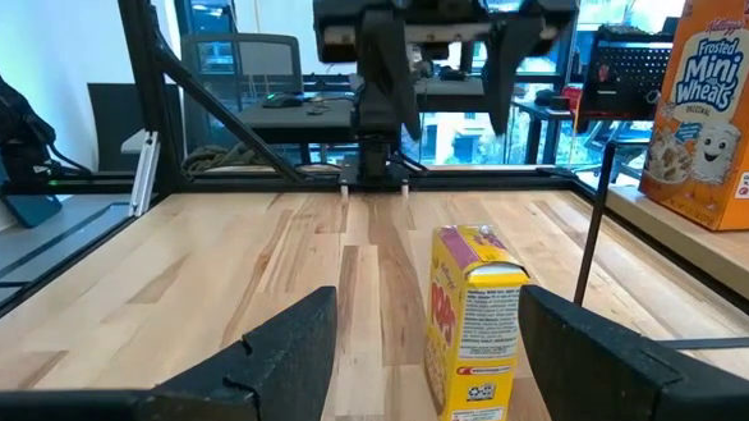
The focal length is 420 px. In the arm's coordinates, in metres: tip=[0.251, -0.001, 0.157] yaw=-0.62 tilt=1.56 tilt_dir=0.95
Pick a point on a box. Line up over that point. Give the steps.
Box: at (478, 275)
Spot straight below the gripper: below the picture
Offset right in the picture ≈ 0.036 m
Offset up in the picture ≈ 0.111 m
Picture right, in the arm's axes = (cos(yaw), sin(yaw)) = (cos(-0.62), sin(-0.62)) = (0.814, -0.581)
Picture up, in the arm's axes = (-sin(yaw), cos(yaw)) = (0.581, 0.814)
Move = offset right × picture right + offset up × picture up = 0.036 × (0.814, -0.581) + 0.111 × (0.581, 0.814) = (0.094, 0.069) m
Target = tip + move = (0.251, -0.001) + (0.094, 0.069) = (0.345, 0.068) m
Length of the move = √(0.094² + 0.069²) = 0.117 m
Lined up already (within 0.02 m)? 0.117 ≥ 0.02, so no
